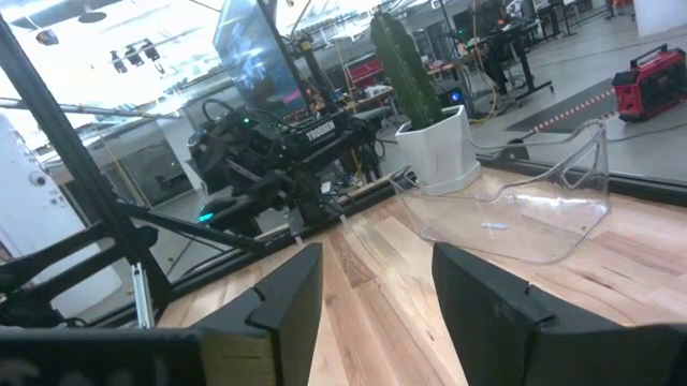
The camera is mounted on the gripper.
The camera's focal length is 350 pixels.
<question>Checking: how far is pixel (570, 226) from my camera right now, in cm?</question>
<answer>42.6 centimetres</answer>
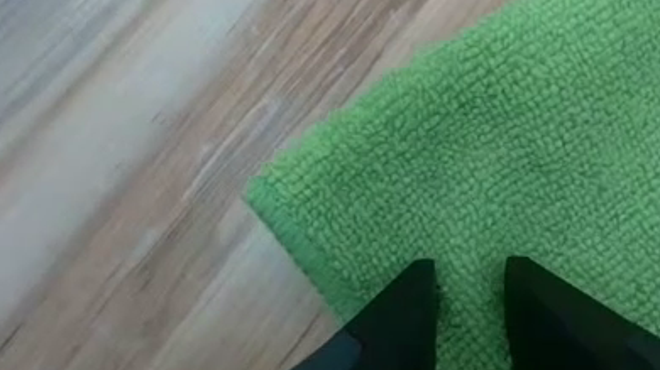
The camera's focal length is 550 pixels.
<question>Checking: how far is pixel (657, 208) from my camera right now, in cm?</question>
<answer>10.2 centimetres</answer>
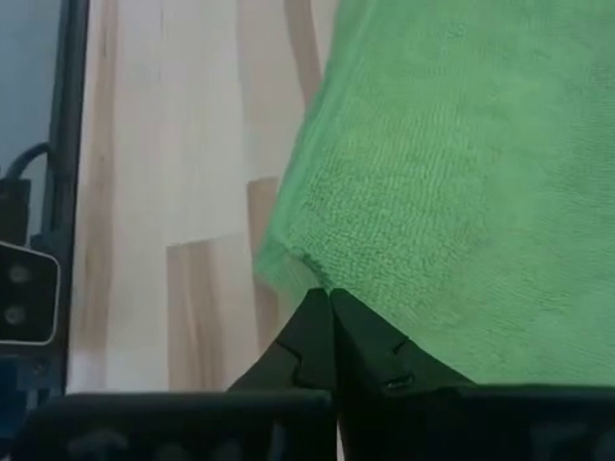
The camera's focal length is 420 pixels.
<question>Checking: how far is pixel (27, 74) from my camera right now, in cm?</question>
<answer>25.6 centimetres</answer>
